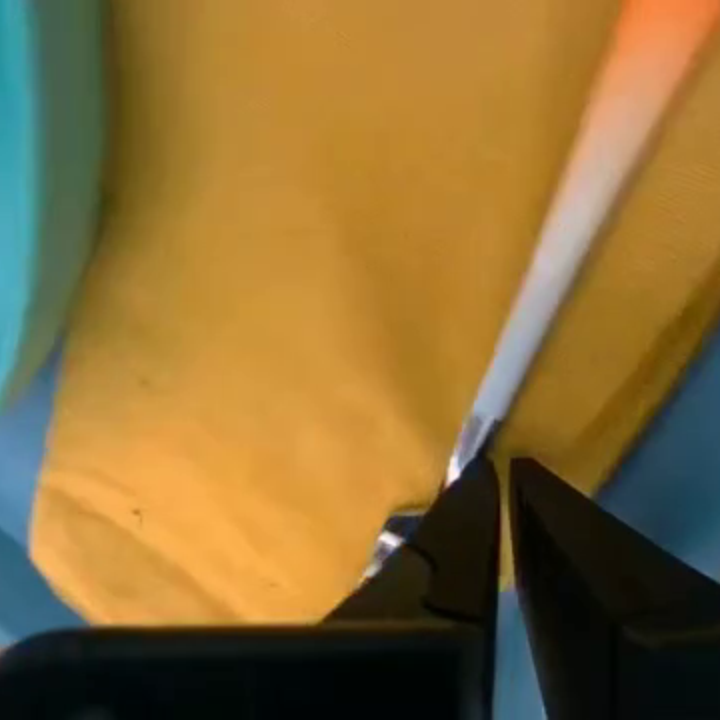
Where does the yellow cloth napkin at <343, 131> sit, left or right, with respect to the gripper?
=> Left.
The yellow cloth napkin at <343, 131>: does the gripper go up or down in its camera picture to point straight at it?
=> Up.
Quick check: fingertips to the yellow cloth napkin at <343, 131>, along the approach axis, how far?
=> 1.4 centimeters.
